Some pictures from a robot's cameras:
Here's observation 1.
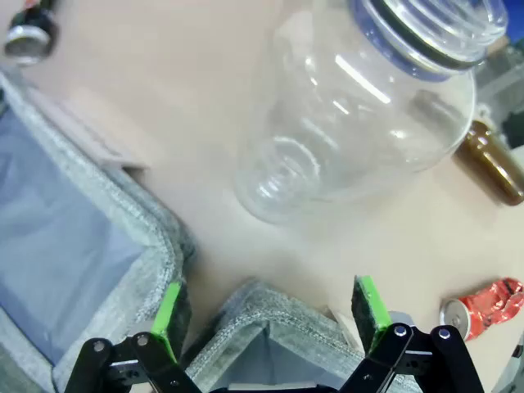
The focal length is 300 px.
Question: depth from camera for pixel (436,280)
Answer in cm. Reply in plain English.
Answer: That's 27.6cm.

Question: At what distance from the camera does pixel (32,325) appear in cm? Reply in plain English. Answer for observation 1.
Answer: The camera is 20.3cm from pixel (32,325).

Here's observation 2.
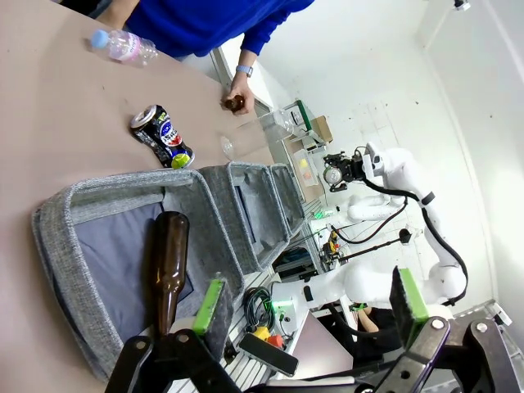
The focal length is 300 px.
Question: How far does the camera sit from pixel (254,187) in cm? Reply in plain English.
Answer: The camera is 82.8cm from pixel (254,187).

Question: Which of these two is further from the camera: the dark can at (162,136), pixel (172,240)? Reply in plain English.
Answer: That's the dark can at (162,136).

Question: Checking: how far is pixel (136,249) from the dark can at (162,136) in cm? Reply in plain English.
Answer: 20.8cm

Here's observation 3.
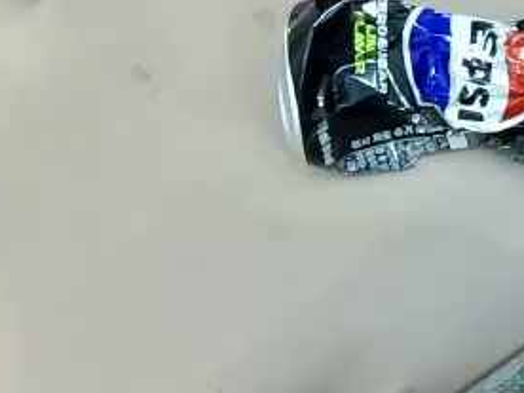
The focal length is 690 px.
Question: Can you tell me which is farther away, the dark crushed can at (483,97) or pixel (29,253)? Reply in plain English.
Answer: It's pixel (29,253).

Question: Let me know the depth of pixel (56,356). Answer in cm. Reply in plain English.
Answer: Pixel (56,356) sits about 28.8cm away.

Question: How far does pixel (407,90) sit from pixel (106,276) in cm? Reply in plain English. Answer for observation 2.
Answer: Around 396.9cm.

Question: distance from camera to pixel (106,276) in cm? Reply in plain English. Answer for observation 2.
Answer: Close to 33.2cm.

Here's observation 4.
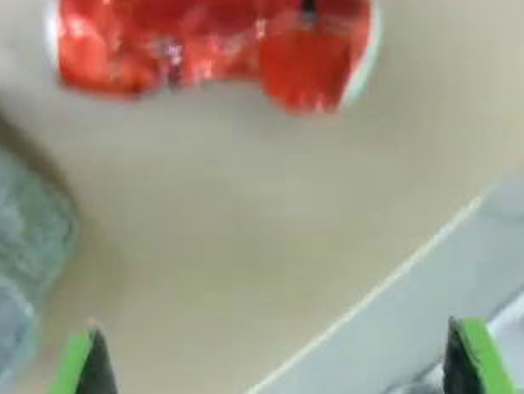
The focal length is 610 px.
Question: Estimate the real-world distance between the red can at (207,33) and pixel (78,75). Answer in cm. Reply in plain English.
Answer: Looks like 5.1cm.

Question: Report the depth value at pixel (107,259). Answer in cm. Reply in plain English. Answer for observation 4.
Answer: Close to 30.0cm.

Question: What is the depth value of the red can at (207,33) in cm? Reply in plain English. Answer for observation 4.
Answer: Somewhere near 22.4cm.

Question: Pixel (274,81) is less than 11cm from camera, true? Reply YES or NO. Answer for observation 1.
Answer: NO

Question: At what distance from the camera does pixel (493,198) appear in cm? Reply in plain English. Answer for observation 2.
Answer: 280.1cm, roughly.

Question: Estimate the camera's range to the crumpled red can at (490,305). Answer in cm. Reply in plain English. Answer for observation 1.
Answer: Roughly 24.1cm.

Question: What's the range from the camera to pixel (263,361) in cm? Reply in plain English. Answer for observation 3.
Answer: Roughly 25.6cm.

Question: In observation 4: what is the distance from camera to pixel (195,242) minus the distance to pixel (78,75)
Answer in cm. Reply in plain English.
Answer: 8.2cm more distance.

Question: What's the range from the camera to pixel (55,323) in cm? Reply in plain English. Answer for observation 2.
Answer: Maybe 24.6cm.

